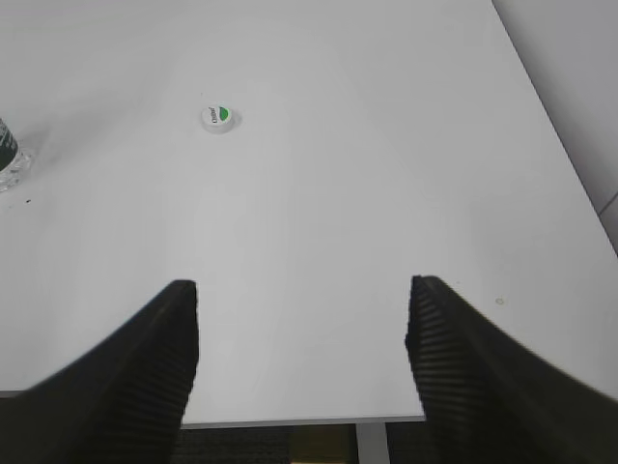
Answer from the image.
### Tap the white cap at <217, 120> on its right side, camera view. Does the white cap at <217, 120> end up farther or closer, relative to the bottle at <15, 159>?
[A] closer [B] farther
[A]

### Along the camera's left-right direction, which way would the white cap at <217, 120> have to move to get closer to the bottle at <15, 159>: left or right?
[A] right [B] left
[B]

